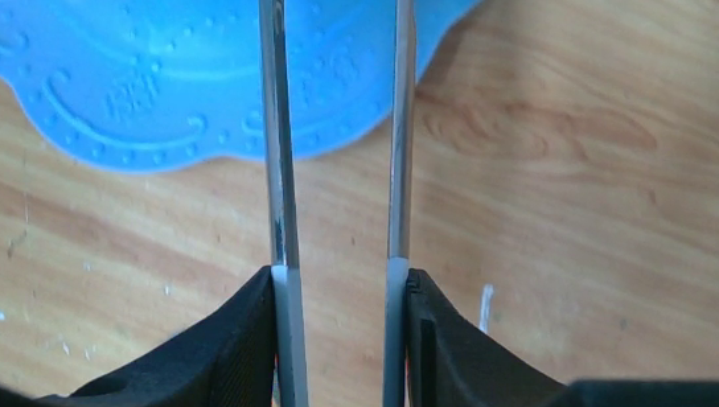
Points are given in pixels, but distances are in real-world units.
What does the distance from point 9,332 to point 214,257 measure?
0.110 meters

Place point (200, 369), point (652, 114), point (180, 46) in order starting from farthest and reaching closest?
point (180, 46)
point (652, 114)
point (200, 369)

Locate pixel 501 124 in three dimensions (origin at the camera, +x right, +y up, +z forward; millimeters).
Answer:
(53, 29, 211)

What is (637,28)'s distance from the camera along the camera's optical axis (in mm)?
199

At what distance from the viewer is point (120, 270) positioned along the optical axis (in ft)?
0.812

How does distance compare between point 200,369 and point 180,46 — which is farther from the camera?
point 180,46

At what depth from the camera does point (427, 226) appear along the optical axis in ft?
0.719

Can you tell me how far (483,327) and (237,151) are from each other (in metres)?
0.115

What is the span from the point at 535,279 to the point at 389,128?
0.080m

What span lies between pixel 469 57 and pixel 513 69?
17mm

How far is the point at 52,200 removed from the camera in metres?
0.252

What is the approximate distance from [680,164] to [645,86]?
0.100 feet

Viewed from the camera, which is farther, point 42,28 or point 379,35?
point 42,28

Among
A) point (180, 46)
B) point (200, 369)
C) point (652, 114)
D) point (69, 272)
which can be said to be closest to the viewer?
point (200, 369)

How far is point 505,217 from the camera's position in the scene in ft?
0.699

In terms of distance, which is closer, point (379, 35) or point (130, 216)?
point (379, 35)

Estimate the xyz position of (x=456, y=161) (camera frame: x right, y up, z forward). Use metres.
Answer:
(0.037, 0.016, 0.215)

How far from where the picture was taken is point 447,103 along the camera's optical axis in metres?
0.214

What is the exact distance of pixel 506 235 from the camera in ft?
0.701

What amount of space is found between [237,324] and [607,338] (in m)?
0.159

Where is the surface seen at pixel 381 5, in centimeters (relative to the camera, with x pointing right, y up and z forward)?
(0.8, 7.3, 21.0)

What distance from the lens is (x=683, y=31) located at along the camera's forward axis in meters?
0.196

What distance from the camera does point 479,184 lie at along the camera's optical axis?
0.214 metres
